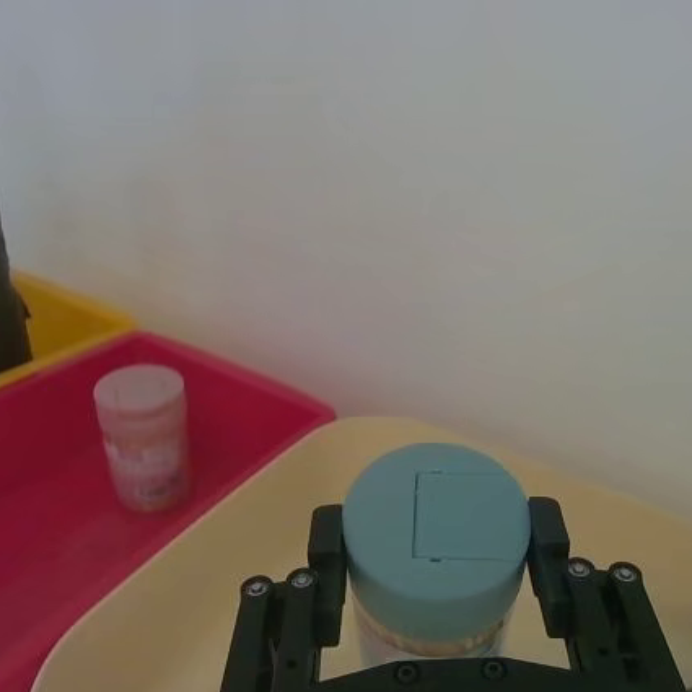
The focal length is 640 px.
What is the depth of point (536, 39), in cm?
30.9
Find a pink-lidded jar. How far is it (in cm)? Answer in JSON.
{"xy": [142, 406], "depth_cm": 35.3}
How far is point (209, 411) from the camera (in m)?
0.431
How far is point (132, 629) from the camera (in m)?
0.269
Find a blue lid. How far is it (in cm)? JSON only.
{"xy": [435, 513], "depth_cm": 16.2}
